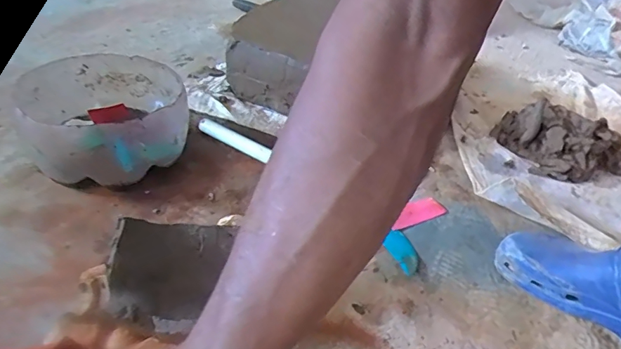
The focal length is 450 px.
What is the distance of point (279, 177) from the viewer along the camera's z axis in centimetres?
24.5

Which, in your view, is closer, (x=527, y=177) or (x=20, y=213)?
(x=20, y=213)

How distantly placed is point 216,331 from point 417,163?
139 mm

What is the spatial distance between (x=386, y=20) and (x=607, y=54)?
1.442 m

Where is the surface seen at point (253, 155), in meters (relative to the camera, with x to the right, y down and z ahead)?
(-0.103, -0.034, 0.821)

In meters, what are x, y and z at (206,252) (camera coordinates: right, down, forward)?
(-0.120, 0.090, 0.530)

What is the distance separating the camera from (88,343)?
45.1cm

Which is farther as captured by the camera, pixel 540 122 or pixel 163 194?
pixel 540 122

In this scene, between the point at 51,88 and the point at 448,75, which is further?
the point at 51,88

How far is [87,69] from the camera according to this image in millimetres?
811

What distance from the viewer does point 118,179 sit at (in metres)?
0.691

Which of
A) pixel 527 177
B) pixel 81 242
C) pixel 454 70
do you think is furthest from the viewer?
pixel 527 177

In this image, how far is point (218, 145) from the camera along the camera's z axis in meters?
0.838

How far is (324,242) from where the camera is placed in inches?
9.21

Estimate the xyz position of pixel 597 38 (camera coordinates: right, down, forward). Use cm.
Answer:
(86.5, -40.9, 133.9)

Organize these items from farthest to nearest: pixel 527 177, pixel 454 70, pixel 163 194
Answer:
pixel 527 177 > pixel 163 194 > pixel 454 70

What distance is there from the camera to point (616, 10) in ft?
4.779

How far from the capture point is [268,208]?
0.243 metres

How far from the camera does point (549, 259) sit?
595mm

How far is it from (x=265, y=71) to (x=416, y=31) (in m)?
0.687

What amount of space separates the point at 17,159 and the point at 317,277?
72.5cm

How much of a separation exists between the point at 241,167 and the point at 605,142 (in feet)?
2.273
